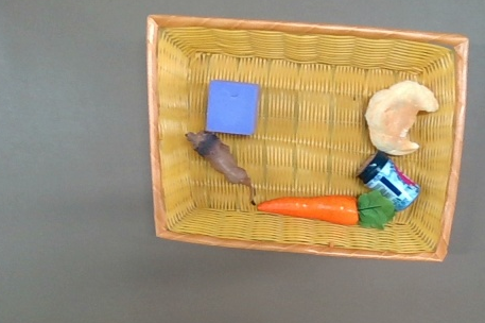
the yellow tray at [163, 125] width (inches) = 11
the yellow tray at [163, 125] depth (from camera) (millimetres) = 530
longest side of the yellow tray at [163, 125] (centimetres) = 40
